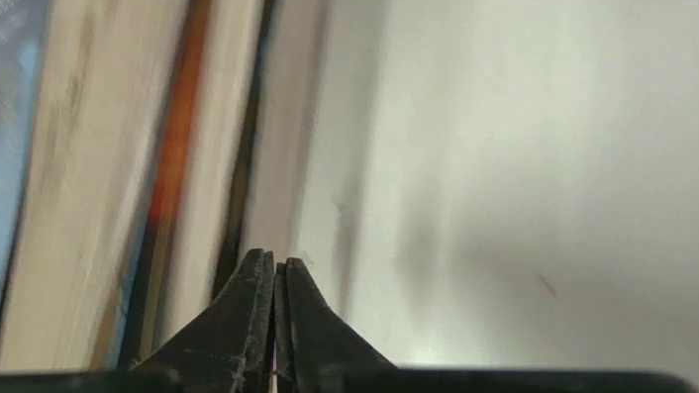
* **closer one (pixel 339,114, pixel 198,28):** pixel 198,28
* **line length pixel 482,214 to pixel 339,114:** 6 centimetres
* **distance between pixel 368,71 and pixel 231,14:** 5 centimetres
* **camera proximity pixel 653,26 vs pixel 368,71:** pixel 653,26
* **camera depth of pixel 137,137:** 16 centimetres
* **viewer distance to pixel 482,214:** 16 centimetres
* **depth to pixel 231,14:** 17 centimetres
